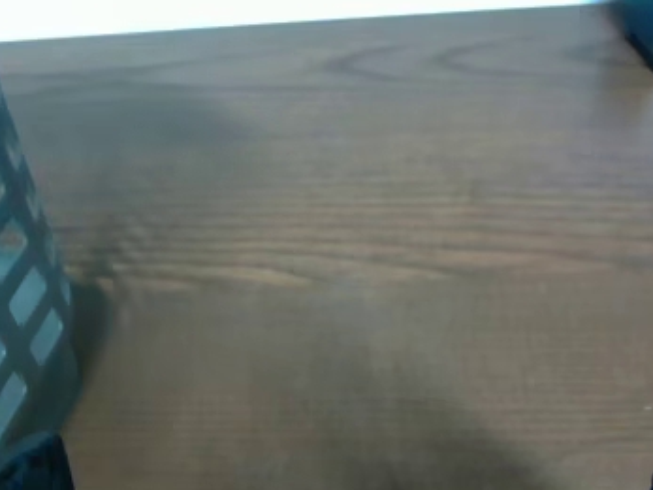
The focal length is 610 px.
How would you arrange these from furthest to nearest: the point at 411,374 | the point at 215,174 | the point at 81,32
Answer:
the point at 81,32, the point at 215,174, the point at 411,374

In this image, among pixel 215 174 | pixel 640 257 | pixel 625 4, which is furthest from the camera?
pixel 625 4

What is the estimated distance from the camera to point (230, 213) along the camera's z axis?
0.366m

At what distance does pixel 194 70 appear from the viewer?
0.511 metres

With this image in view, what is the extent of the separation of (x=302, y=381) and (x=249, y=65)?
1.052 ft

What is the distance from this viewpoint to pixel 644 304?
0.939ft

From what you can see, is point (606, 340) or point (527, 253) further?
point (527, 253)

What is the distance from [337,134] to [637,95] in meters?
0.215

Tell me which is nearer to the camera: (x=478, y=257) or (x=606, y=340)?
(x=606, y=340)

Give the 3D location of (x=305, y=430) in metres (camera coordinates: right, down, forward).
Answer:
(-0.008, 0.077, 0.255)

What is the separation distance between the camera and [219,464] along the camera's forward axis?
247mm

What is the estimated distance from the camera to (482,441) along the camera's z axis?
9.56 inches

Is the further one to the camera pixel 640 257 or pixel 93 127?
pixel 93 127

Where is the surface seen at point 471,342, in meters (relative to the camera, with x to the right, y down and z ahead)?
(0.067, 0.045, 0.280)

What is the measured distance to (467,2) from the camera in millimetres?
551

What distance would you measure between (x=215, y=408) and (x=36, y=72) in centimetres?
40.0

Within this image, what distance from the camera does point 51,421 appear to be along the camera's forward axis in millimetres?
258

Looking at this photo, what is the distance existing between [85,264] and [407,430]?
202 mm

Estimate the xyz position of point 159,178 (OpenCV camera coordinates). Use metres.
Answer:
(-0.107, -0.043, 0.401)

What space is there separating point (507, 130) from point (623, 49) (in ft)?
0.514

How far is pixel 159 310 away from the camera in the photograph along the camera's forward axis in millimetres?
313

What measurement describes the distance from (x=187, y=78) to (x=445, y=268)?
0.967 feet

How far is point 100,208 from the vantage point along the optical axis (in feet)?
1.254
